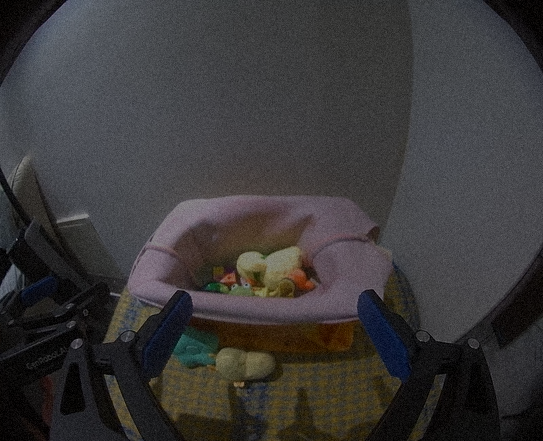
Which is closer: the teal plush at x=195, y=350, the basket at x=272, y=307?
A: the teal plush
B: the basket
B
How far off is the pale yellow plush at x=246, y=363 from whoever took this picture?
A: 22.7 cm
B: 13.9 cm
A
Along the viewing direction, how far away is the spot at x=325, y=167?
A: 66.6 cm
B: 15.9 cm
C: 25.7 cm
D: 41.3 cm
D
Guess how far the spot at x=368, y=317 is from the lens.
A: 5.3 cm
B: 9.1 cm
B
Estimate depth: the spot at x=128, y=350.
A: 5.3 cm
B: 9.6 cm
A
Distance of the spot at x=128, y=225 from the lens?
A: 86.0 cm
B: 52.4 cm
B
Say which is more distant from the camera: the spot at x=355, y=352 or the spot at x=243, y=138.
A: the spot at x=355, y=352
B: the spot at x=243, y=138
B
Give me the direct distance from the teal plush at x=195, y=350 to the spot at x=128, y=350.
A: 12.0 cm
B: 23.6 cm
B
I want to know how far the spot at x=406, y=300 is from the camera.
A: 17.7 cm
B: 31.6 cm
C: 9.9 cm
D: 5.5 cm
B
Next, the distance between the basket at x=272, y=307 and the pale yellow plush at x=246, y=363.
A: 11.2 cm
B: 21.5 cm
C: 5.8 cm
A
